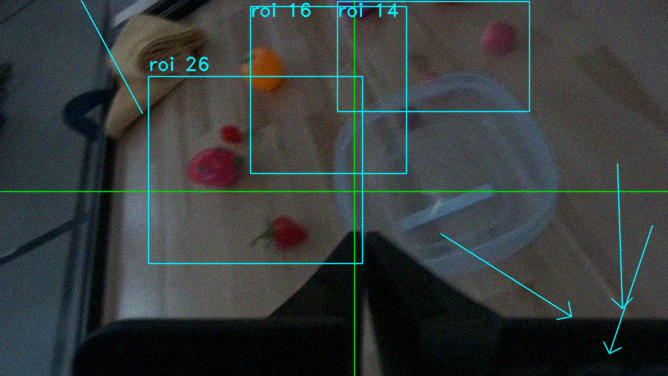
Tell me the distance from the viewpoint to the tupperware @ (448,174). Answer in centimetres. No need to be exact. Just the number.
32

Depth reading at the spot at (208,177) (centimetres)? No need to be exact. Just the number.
40

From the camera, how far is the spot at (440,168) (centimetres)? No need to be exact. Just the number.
33

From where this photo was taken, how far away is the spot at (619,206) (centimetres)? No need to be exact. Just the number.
26

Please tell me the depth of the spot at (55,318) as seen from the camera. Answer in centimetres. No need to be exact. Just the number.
175

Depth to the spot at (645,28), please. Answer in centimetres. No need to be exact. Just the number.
31

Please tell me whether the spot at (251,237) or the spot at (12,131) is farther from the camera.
spot at (12,131)

